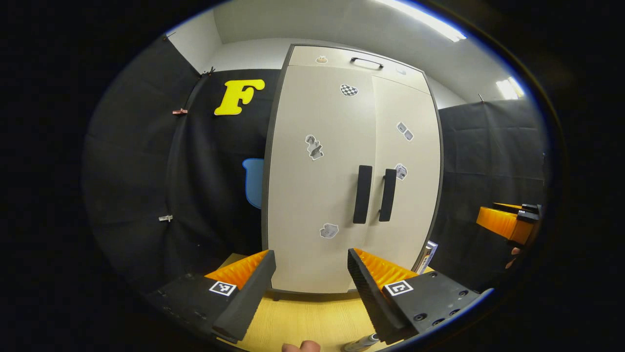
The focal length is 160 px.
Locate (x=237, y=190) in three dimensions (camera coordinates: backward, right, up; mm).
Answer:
(-821, -428, -77)

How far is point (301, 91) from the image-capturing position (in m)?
0.34

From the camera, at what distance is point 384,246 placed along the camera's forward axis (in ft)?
1.20

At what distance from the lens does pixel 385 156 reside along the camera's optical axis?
352 millimetres

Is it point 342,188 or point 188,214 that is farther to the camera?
point 188,214

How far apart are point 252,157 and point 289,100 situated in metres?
0.58

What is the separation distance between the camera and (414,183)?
0.36 meters

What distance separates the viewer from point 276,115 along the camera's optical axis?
33.6 centimetres

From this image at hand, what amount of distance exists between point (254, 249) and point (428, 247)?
0.95 m

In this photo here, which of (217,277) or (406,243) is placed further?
(406,243)

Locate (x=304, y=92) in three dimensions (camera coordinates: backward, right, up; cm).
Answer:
(-33.6, -1.8, 24.5)

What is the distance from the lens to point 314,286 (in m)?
0.36

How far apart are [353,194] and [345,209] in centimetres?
4.2

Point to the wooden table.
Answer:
[307, 318]

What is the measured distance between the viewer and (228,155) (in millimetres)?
798

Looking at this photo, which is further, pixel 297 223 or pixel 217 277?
pixel 297 223

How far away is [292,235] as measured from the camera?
349mm

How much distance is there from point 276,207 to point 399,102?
0.47m

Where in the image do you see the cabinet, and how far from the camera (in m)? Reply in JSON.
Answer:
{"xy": [312, 195], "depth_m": 0.346}

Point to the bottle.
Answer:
(360, 343)
